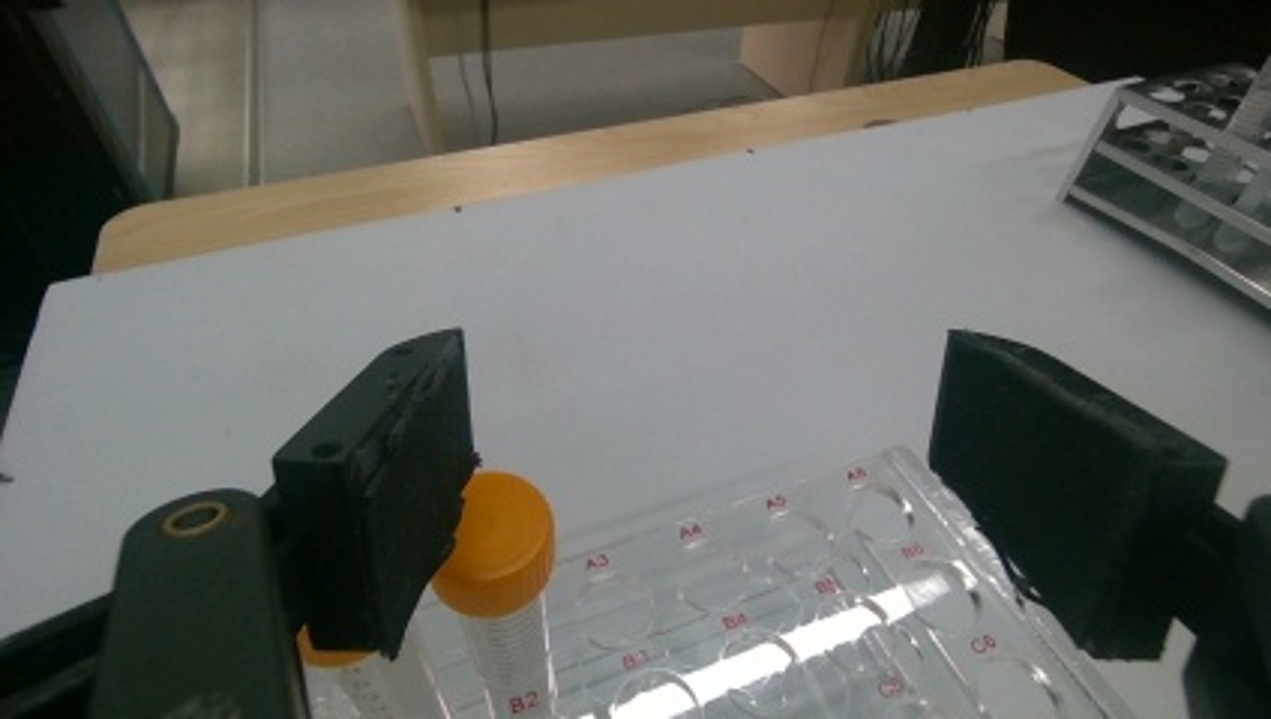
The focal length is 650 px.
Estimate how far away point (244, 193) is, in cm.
42.1
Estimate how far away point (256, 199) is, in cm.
41.5
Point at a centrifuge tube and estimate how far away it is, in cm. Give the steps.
Position in the image: (496, 570)
Edge pixels: (439, 596), (541, 596)
Apparent size = 541 − 439 = 102 px
Actual size ≈ 1.5 cm
Depth = focal length × actual size ÷ apparent size = 650 × 1.5 ÷ 102 = 9.6 cm
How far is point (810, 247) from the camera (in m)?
0.368
